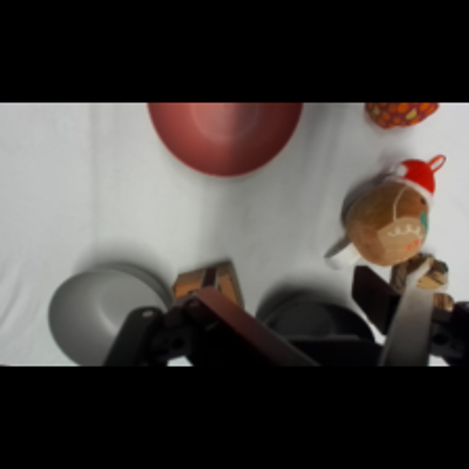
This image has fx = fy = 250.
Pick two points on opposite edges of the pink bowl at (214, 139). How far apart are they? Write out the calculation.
Actual span ~ 14.6 cm
Endpoints: (162, 139), (287, 139)
Span in the image = 287 - 162 = 125 px
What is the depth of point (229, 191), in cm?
36.1
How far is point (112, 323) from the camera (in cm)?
41.6
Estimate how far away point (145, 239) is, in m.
0.38
